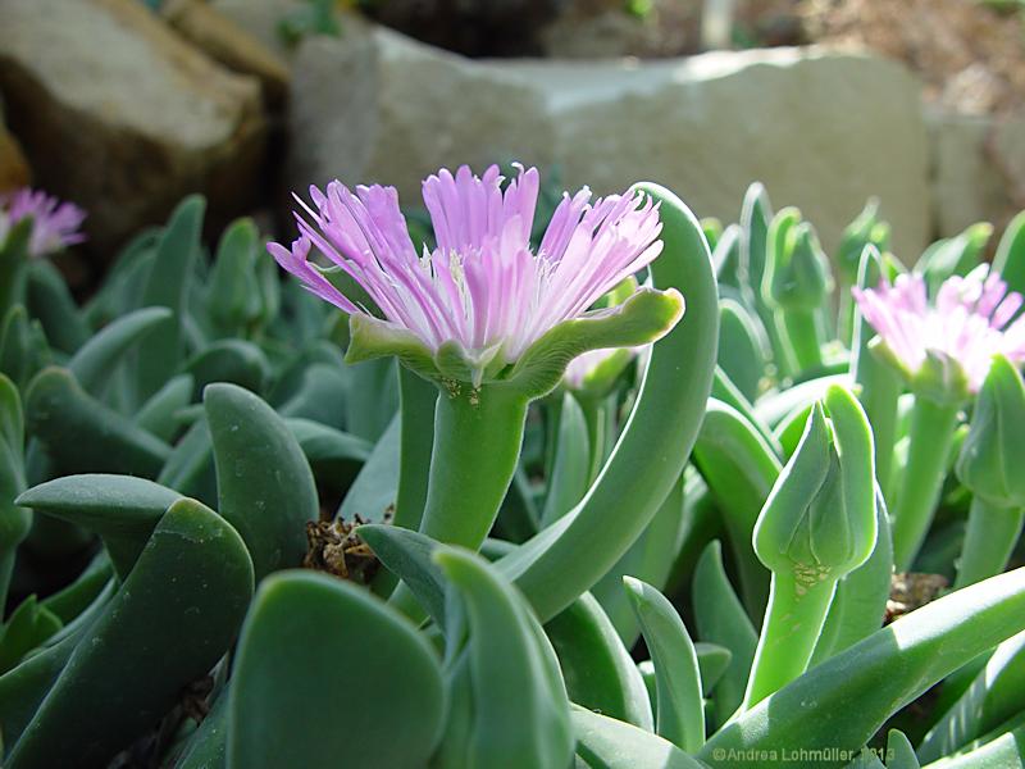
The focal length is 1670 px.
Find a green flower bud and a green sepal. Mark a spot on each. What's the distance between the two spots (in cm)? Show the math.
Green flower bud: pixel (821, 497), depth ≈ 17.4 cm
Green sepal: pixel (536, 359), depth ≈ 16.9 cm
Gap across the image ≈ 3.3 cm
Depth gap = 17.4 - 16.9 = 0.5 cm
Total distance = √(gap across the image² + depth gap²) = √(3.3² + 0.5²) = 3.3 cm
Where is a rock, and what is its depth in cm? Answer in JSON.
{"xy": [627, 127], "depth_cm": 64.0}
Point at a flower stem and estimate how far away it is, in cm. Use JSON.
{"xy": [921, 477], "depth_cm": 23.0}
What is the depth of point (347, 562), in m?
0.197
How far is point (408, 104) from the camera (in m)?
0.614
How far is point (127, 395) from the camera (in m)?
0.312
